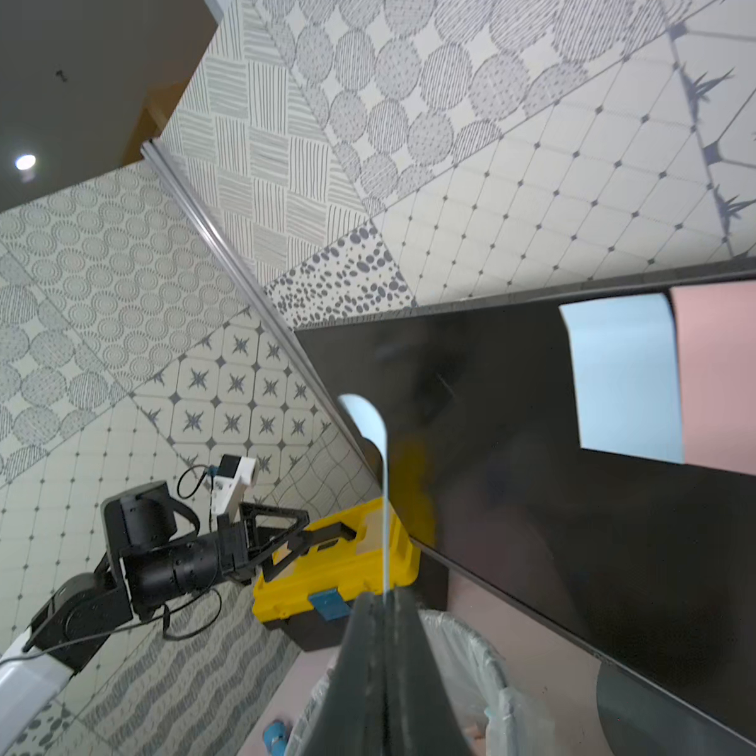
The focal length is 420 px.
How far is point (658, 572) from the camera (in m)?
0.282
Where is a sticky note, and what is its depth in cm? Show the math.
Pixel: (622, 329)
Edge pixels: (615, 298), (631, 455)
Size in the image = √((631 − 615)² + (455 − 298)²) = 158 px
Physical size ≈ 8.3 cm
Depth = focal length × physical size / size in the image = 420 × 8.3 / 158 = 22.1 cm
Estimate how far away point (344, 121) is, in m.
0.608
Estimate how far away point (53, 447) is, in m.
0.709
